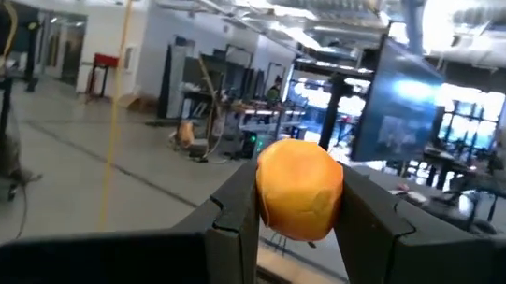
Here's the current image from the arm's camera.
For my lab report, what is the width of the orange-yellow fruit at x=298, y=172 (cm)?

2.4 cm

